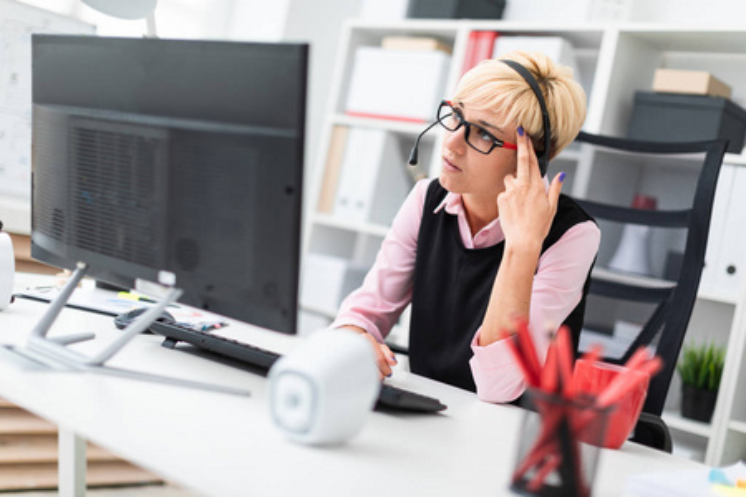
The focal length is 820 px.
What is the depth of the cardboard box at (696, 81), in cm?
250.8
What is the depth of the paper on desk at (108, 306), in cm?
155.3
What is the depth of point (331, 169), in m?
3.246
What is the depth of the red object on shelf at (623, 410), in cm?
106.8
